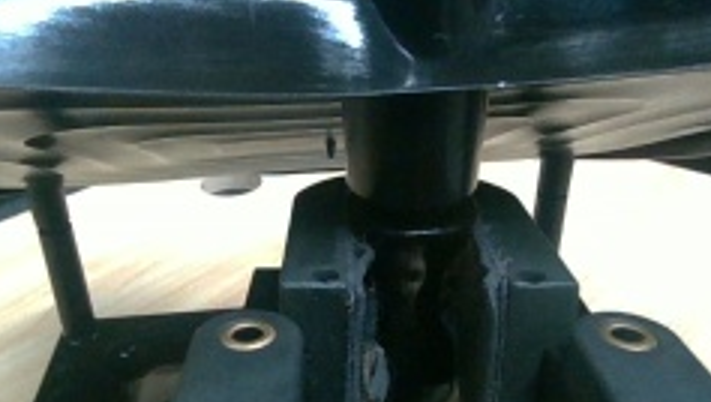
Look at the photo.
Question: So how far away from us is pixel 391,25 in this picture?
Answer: About 6.4 cm.

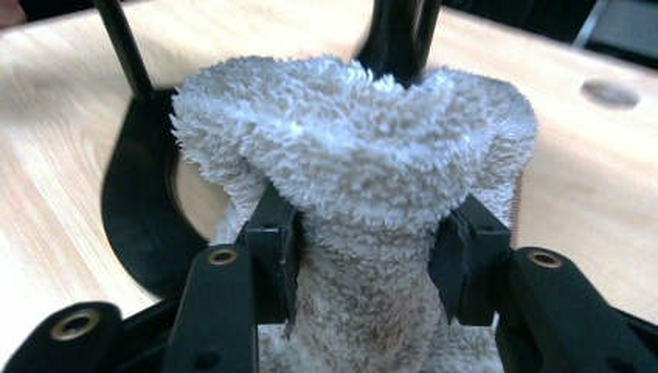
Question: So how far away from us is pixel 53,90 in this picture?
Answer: About 30.8 cm.

